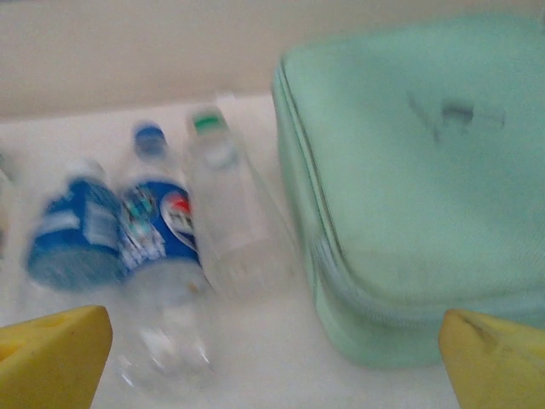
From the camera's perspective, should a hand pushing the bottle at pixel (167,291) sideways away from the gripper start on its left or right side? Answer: Right.
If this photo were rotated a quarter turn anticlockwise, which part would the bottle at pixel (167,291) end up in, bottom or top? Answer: Bottom.
